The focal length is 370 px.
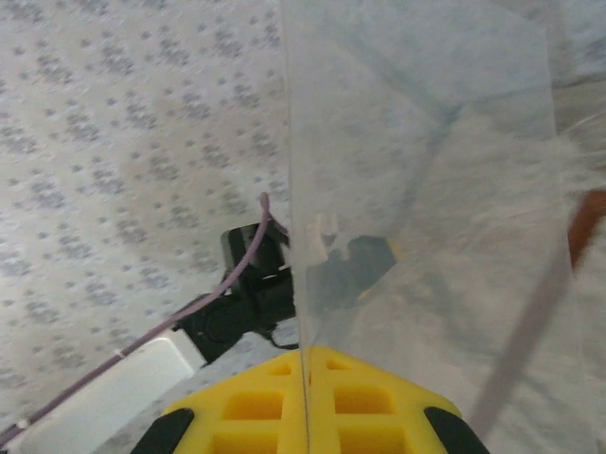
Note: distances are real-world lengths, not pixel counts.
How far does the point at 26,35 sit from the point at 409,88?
0.559 meters

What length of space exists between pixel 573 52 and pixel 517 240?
9.81 inches

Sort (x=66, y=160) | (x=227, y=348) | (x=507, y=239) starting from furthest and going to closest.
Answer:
(x=66, y=160) → (x=507, y=239) → (x=227, y=348)

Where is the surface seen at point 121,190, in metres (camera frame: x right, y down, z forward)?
(-0.293, -0.059, 0.590)

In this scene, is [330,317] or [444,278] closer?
[330,317]

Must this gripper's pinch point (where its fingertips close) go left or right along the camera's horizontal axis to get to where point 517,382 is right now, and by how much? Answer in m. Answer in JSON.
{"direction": "right", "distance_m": 0.230}

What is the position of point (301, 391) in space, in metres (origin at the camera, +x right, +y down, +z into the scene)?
(-0.001, 0.031, 0.070)

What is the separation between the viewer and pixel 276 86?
645 mm

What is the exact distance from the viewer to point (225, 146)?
632 millimetres

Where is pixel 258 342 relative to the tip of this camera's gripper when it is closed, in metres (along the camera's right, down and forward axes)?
(-0.089, 0.184, 0.608)

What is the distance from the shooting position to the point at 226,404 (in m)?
0.067

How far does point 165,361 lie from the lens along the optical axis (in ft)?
1.226

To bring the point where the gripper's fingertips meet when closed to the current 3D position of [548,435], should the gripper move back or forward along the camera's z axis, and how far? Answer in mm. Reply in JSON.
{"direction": "forward", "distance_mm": 259}

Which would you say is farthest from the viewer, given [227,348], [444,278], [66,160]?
[66,160]

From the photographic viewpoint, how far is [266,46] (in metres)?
0.628

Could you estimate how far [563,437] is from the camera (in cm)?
34.2

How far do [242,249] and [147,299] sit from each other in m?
0.291

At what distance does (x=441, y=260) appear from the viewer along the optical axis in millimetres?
530

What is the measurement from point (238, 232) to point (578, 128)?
17.63 inches

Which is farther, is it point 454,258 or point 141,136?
point 141,136

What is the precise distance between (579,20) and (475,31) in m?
0.123

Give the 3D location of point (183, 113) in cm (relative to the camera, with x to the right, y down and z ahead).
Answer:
(-19.8, -18.6, 60.2)

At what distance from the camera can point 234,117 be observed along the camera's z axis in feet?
2.066

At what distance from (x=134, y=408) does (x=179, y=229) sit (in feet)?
1.054

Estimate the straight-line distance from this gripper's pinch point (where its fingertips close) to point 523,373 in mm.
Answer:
403

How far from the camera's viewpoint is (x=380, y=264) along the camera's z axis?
50.3 cm

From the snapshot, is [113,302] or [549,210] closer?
[549,210]
